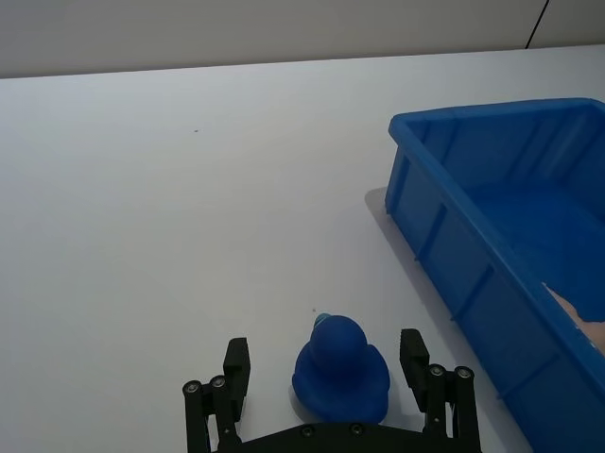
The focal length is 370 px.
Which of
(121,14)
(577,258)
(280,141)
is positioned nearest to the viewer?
(577,258)

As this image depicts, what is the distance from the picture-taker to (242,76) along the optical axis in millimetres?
416

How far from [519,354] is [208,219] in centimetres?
19.9

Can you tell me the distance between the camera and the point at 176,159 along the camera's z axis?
302 millimetres

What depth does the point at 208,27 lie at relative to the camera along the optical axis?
0.415 metres

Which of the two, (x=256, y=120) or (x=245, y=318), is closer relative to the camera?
(x=245, y=318)

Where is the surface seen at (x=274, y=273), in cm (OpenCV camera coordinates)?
(-1.9, 3.3, 23.5)

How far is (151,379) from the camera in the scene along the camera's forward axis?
7.22 inches

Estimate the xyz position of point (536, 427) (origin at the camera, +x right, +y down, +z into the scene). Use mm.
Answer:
(106, 94, 168)

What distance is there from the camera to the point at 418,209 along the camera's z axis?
23.5 centimetres

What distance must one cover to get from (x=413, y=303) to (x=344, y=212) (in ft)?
0.275

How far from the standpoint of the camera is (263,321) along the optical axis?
8.34 inches

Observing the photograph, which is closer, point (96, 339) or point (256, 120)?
point (96, 339)

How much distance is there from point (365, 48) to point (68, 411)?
0.487m

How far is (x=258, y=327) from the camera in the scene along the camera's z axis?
0.685ft

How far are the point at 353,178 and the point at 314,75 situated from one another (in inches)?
7.41

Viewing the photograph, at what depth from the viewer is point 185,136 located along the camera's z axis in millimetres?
326

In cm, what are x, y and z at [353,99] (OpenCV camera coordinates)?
(5.2, -13.1, 40.0)

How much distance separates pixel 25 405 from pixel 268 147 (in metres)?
0.235

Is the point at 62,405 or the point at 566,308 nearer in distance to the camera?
the point at 62,405

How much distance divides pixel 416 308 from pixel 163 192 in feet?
0.635

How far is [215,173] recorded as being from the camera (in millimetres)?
295

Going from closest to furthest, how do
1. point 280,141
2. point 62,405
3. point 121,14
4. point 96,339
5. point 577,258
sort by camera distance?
1. point 62,405
2. point 96,339
3. point 577,258
4. point 280,141
5. point 121,14
